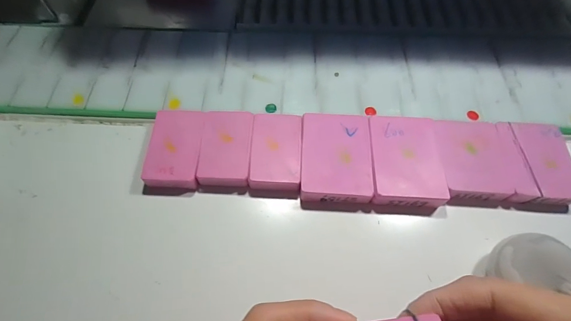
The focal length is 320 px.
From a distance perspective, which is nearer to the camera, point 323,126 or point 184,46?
point 323,126

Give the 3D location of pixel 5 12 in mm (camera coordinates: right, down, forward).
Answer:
(-328, -173, 359)

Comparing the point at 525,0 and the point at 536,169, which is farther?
the point at 525,0

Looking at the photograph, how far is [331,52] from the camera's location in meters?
0.34

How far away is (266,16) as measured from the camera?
1.239ft

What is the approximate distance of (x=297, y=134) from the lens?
0.28m

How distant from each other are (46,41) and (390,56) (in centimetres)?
37.2

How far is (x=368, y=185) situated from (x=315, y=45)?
0.17 m

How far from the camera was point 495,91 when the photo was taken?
1.050ft

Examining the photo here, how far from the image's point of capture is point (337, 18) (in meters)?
0.38

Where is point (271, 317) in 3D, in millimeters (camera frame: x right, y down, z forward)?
(-6, 69, 139)

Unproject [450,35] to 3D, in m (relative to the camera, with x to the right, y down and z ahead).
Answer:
(0.187, -0.142, 0.364)

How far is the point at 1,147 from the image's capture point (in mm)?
282

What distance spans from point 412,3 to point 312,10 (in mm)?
124

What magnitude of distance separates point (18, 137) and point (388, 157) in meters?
0.34

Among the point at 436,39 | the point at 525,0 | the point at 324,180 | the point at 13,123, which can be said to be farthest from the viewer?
the point at 525,0

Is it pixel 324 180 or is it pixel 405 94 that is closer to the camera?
pixel 324 180

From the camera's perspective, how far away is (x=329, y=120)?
28.5 cm

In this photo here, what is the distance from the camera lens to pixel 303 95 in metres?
0.31

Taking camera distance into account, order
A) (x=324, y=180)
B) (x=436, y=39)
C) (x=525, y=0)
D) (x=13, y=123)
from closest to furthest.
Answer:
(x=324, y=180)
(x=13, y=123)
(x=436, y=39)
(x=525, y=0)

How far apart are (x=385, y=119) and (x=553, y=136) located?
145 millimetres

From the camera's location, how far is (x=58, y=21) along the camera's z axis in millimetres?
358

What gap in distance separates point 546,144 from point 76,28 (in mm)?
489
